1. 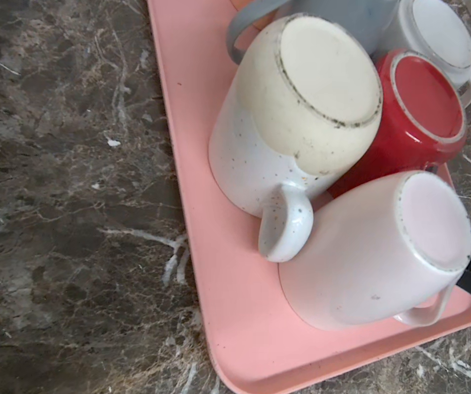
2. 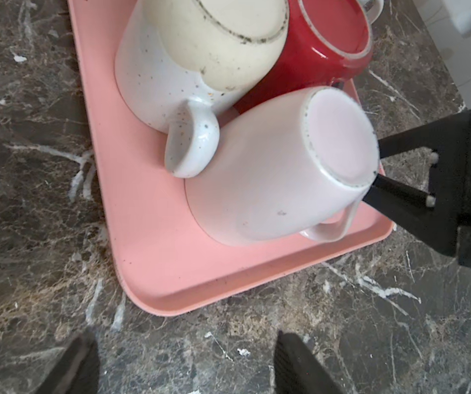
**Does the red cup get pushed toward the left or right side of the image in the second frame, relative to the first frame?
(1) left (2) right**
1

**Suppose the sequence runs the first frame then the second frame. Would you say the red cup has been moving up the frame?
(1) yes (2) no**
1

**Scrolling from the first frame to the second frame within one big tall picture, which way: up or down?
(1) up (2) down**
2

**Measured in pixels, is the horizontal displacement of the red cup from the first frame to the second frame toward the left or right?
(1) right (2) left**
2

